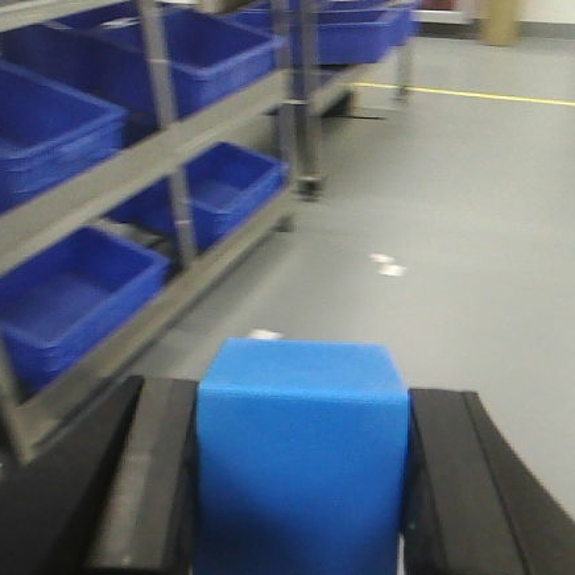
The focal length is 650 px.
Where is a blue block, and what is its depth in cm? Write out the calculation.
Position in the image: (305, 421)
Edge pixels: (200, 459), (404, 470)
Size in pixels = √((404 - 200)² + (470 - 459)²) = 204 px
Physical size ≈ 3.3 cm
Distance = focal length · physical size / size in pixels = 650 · 3.3 / 204 = 10.5 cm
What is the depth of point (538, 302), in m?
1.878
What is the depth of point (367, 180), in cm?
265.4
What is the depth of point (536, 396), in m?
1.551
